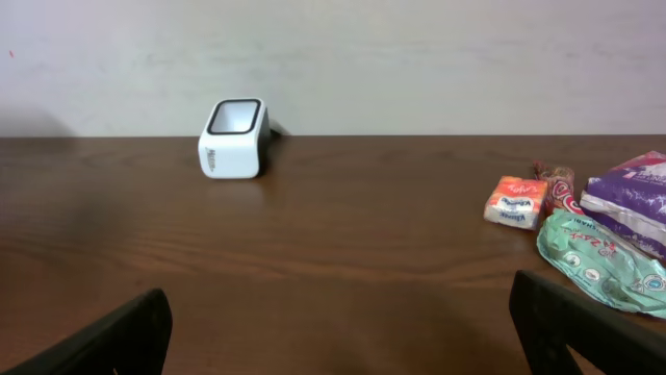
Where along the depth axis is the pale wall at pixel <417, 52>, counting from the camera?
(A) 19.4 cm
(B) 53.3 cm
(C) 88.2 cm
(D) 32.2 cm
B

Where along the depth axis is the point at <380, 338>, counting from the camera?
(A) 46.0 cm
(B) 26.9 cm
B

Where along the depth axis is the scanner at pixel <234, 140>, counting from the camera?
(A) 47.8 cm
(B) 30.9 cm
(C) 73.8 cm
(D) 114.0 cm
A

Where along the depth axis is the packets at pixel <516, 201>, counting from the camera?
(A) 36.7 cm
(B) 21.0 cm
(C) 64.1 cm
A

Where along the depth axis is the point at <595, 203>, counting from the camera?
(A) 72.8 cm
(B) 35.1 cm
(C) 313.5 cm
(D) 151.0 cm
B

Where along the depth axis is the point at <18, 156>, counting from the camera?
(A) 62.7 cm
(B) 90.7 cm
A

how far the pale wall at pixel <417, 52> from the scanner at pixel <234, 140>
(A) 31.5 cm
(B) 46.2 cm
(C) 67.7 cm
A

